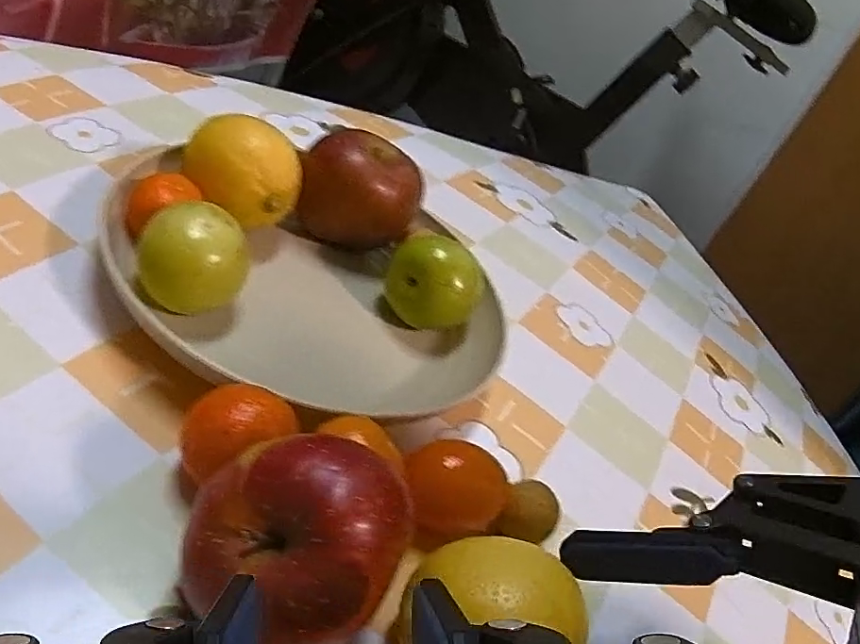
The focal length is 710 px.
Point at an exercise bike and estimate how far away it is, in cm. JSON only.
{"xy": [376, 47], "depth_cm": 128.3}
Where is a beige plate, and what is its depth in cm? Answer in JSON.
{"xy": [308, 332], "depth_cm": 31.1}
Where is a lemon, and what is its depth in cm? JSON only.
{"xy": [244, 166], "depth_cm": 30.6}
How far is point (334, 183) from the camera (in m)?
0.329
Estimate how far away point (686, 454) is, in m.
0.372
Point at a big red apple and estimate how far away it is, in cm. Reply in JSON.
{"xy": [312, 515], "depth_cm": 17.9}
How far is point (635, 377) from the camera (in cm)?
40.2
